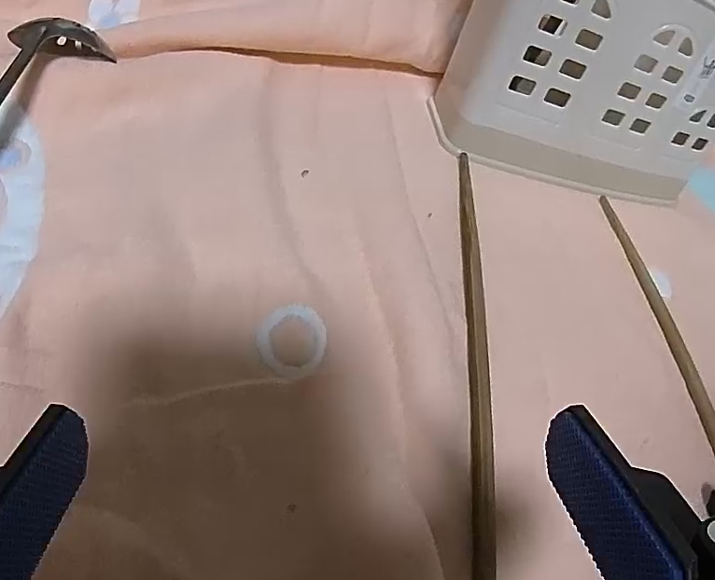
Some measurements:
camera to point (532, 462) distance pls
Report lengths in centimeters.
I'd say 20.0 centimeters.
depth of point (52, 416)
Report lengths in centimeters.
Approximately 9.7 centimeters.
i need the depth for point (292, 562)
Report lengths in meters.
That's 0.154 meters.
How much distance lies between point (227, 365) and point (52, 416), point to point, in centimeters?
About 9.4 centimeters, straight-line.
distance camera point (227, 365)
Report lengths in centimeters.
Around 19.0 centimeters.
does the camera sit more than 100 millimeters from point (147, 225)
Yes.
